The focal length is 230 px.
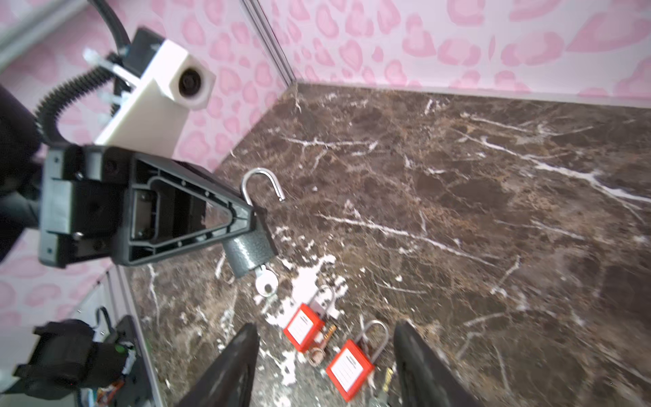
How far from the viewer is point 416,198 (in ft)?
1.188

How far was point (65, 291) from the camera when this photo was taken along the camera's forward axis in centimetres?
57.9

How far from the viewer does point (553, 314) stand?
0.234m

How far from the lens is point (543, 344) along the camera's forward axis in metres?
0.226

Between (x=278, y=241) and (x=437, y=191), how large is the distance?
0.944 ft

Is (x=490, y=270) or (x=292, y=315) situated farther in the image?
(x=292, y=315)

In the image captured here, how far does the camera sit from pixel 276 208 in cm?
48.1

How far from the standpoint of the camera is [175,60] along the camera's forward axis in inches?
5.84

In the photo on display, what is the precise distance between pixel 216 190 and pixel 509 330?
12.28 inches

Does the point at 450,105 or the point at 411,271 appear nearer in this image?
the point at 411,271

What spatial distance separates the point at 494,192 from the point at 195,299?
53.9 centimetres

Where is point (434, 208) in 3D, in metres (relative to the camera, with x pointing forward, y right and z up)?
(0.341, 0.166, -0.006)

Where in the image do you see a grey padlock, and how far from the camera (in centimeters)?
[250, 253], 14.6 centimeters

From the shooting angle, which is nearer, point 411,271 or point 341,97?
point 411,271

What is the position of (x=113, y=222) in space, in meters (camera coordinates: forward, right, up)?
(0.140, -0.130, -0.010)

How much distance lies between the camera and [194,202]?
17.3 cm

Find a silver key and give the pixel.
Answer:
(265,284)

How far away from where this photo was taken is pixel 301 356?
0.312 metres

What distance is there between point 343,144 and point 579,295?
15.86 inches
